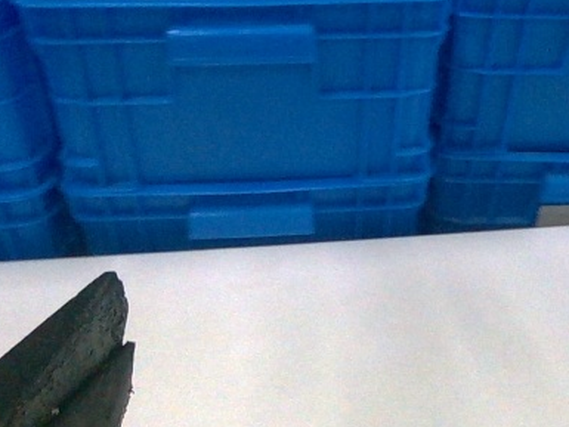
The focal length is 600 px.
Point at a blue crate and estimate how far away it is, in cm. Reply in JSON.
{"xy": [179, 86], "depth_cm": 44.5}
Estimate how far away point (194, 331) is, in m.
0.426
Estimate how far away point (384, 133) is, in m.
0.484
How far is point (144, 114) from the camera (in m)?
0.456
